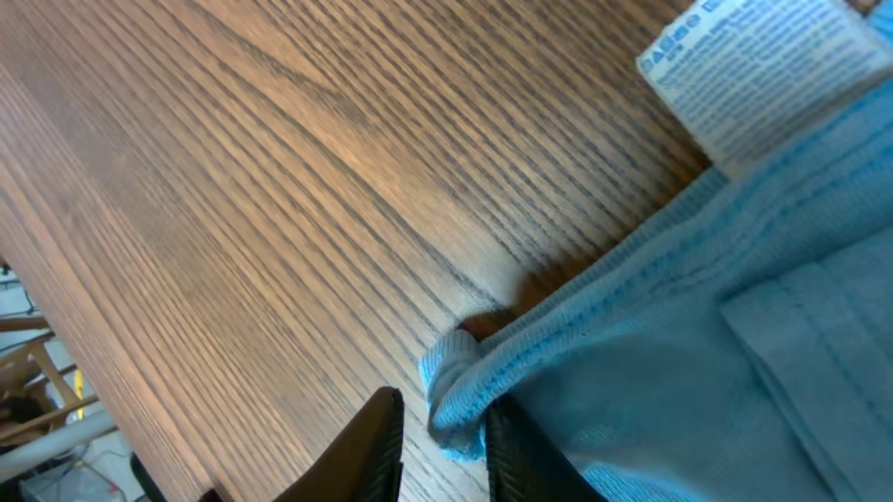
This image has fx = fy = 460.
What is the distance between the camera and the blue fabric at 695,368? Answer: 8.9 centimeters
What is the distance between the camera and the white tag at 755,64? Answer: 7.4 centimeters
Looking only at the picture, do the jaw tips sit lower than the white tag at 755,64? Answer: Yes
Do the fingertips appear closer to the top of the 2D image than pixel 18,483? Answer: Yes
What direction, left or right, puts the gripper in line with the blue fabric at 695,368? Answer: Right
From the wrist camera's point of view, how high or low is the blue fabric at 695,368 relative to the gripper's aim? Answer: 1.2 centimeters up
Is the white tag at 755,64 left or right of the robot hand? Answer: Right
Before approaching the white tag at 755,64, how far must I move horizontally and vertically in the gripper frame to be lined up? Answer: 5.2 centimeters right, then 6.7 centimeters up
